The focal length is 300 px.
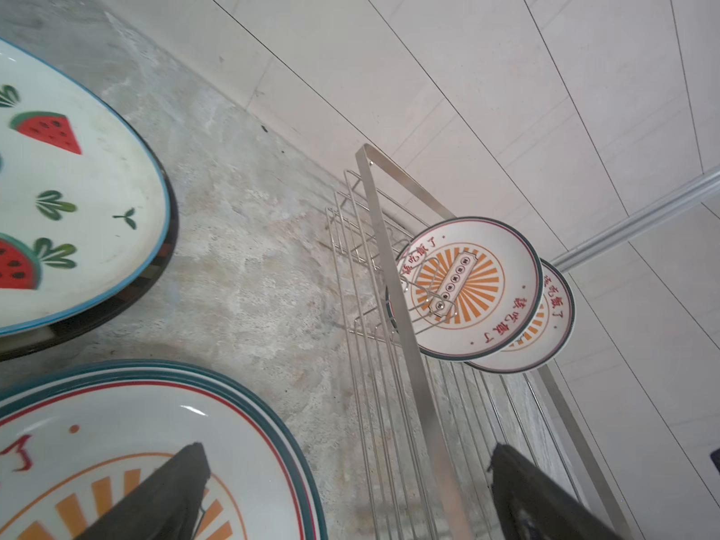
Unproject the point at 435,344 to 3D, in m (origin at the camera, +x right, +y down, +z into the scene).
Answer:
(0.087, 0.083, 0.351)

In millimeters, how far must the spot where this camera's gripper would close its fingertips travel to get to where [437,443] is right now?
105

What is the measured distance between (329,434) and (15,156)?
0.28 metres

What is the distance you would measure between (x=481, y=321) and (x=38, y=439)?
360 millimetres

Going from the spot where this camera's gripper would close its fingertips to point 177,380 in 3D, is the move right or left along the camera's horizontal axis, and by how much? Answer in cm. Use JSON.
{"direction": "left", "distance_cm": 9.8}

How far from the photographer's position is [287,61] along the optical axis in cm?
43.6

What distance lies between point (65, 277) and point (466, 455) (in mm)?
429

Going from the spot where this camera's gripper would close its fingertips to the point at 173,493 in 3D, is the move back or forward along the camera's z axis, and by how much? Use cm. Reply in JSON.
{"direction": "back", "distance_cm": 2.3}

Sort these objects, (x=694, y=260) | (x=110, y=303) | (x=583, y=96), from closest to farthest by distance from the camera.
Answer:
(x=110, y=303), (x=583, y=96), (x=694, y=260)

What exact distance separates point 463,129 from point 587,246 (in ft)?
1.62

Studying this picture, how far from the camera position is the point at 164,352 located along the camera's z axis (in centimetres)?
19.8

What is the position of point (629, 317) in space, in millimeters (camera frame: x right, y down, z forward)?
(602, 101, 693)

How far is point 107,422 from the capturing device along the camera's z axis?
0.454ft

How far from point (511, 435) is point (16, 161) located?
638 millimetres

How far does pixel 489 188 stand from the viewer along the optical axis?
25.34 inches

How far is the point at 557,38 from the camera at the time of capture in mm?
461

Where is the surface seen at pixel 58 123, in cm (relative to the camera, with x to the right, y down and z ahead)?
(-21.4, -9.7, 21.0)

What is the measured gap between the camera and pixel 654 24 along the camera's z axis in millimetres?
463

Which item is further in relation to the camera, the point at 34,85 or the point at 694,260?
the point at 694,260

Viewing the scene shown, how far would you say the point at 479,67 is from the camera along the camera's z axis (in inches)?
18.78

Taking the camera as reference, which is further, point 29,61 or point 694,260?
point 694,260

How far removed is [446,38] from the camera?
1.461 ft

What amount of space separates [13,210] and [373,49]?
17.13 inches

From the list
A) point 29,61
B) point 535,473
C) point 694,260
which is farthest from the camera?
point 694,260

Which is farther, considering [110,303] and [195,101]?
[195,101]

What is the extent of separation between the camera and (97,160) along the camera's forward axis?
0.22 metres

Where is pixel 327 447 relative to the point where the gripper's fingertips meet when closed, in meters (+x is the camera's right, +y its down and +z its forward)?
(-0.023, 0.084, 0.155)
